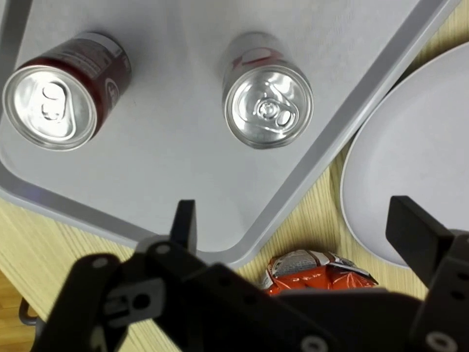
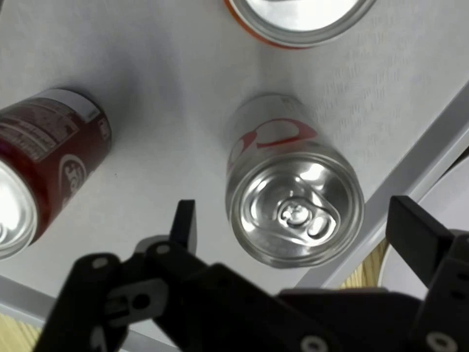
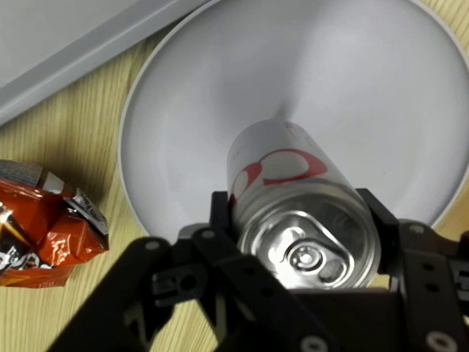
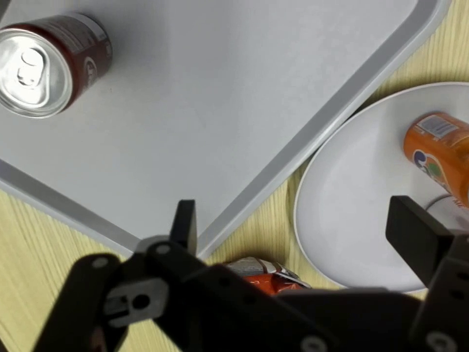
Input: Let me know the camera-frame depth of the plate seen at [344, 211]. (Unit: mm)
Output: 403 mm
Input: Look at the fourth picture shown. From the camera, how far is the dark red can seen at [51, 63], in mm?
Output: 212 mm
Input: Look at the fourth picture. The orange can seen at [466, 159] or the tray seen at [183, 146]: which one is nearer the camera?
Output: the orange can
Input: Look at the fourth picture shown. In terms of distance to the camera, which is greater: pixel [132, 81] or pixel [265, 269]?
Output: pixel [265, 269]
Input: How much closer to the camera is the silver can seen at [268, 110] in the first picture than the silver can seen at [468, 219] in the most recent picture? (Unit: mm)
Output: 143 mm
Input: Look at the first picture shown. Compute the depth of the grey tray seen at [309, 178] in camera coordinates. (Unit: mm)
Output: 349 mm
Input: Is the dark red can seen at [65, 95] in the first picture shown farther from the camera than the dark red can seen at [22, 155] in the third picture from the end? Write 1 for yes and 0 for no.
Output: 1
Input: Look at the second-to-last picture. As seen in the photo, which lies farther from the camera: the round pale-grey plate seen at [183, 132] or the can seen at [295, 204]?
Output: the round pale-grey plate
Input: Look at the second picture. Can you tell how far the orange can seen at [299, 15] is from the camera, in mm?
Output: 116 mm
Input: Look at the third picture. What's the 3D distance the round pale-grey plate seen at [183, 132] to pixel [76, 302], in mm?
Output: 220 mm
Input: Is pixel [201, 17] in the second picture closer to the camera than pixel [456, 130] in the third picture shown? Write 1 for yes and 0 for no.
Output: 1
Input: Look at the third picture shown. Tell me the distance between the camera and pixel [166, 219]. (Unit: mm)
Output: 299 mm
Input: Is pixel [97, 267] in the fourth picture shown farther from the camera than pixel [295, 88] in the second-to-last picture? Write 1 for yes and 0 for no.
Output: 0
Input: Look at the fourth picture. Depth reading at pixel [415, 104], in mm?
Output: 344 mm
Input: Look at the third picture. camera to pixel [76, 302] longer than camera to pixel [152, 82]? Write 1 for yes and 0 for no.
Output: 1
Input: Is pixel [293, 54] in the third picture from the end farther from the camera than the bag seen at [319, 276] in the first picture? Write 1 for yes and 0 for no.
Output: 0
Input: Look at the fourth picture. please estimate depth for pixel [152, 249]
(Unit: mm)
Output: 111 mm
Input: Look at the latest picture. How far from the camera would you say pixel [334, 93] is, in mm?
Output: 337 mm
